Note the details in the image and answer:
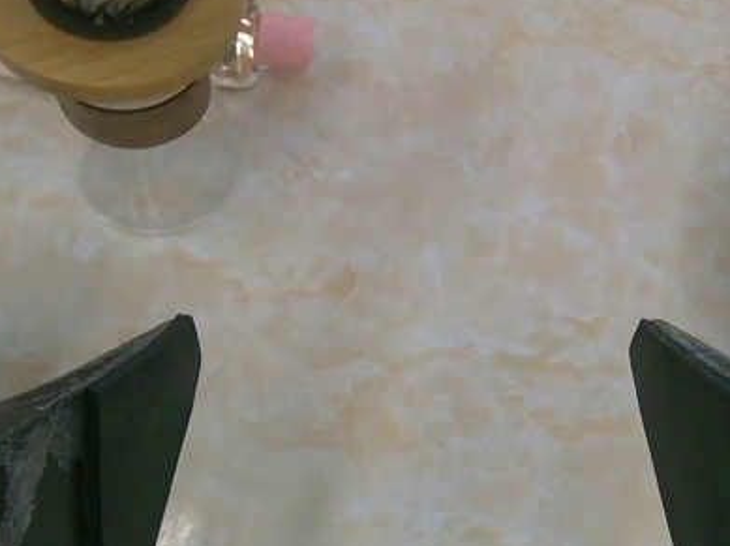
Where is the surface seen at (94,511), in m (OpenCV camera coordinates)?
(-0.037, 0.033, 0.107)

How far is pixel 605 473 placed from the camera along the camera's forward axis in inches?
15.01

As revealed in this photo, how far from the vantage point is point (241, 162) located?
0.427 metres

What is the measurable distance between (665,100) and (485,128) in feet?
0.441

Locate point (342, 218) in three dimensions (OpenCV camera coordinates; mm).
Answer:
(-12, -31, 421)

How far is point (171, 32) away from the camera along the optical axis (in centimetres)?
28.0

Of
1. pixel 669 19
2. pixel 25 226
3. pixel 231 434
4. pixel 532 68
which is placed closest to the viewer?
pixel 231 434

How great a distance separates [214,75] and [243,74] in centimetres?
1.7

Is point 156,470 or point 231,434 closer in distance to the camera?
point 156,470

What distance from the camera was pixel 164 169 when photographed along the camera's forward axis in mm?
420

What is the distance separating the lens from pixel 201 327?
38.9cm

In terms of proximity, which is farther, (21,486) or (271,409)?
(271,409)

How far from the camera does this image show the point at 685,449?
11.7 centimetres

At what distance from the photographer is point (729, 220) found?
0.449 meters

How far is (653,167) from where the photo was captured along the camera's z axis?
458 millimetres

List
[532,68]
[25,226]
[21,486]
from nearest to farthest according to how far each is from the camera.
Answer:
1. [21,486]
2. [25,226]
3. [532,68]

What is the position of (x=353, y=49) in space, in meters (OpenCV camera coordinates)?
(-0.007, -0.143, 0.466)

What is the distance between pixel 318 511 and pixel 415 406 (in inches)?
2.77

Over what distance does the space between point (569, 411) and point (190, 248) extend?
222 millimetres

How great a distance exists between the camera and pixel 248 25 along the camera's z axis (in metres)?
0.411

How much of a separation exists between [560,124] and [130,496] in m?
0.401

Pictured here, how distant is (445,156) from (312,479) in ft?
0.662

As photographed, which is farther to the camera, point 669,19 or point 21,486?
point 669,19
